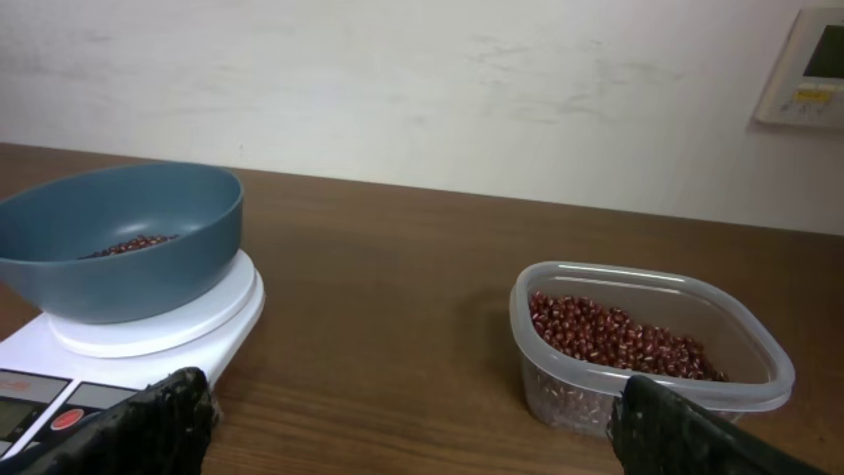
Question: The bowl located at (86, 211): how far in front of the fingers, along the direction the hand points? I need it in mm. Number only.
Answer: 260

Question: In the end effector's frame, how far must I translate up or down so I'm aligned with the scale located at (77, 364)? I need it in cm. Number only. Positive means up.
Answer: -12.2

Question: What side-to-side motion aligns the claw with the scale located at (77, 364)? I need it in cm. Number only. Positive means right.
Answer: -22.6

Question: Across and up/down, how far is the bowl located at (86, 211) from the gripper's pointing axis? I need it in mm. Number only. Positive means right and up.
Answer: -282, -58

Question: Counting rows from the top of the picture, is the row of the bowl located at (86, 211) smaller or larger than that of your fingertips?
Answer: smaller

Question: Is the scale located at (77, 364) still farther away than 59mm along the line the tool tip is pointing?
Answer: yes

